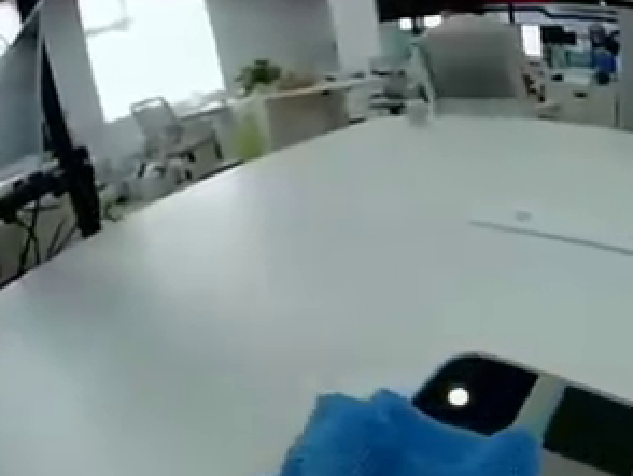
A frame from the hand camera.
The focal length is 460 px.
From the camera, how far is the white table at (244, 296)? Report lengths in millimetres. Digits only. 298
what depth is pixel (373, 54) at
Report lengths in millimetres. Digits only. 5510
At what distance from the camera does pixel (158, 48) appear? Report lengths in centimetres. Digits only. 452.1
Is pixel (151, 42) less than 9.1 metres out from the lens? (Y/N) Y
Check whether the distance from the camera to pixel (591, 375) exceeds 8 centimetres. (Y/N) Y
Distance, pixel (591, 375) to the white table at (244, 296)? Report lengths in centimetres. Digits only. 21.5
